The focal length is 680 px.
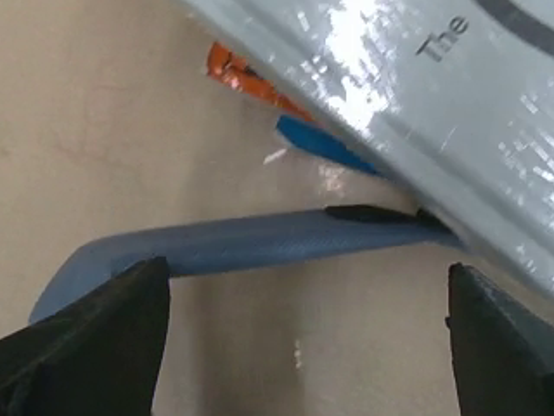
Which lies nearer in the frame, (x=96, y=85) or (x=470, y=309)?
(x=470, y=309)

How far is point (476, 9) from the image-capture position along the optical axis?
146mm

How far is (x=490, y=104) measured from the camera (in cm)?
14.6

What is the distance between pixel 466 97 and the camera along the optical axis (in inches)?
5.78

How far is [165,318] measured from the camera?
150 mm

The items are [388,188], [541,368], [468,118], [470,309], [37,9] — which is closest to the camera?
[541,368]

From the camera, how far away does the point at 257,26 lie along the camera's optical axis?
6.08 inches

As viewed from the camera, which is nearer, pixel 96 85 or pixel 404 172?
pixel 404 172

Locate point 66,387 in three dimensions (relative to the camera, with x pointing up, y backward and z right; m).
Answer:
(-0.025, -0.097, -0.029)

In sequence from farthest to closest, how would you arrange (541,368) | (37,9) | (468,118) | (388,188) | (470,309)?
(37,9) > (388,188) > (468,118) > (470,309) > (541,368)

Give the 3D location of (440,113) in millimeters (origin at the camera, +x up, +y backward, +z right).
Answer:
(21, -148, 37)

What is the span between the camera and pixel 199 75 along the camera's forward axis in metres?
0.254

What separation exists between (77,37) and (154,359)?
0.531 feet

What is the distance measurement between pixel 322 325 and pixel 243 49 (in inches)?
4.88

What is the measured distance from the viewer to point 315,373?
0.251 meters

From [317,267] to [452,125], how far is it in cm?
11.2

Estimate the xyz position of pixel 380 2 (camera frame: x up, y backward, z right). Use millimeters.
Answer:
(47, -150, 23)

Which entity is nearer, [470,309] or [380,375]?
[470,309]

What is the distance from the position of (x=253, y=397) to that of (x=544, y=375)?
0.601 ft

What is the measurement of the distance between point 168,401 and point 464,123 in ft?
0.552

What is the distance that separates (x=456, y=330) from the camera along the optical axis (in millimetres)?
135

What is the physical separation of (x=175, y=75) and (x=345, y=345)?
0.118 m

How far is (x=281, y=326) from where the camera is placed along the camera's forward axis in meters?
0.253
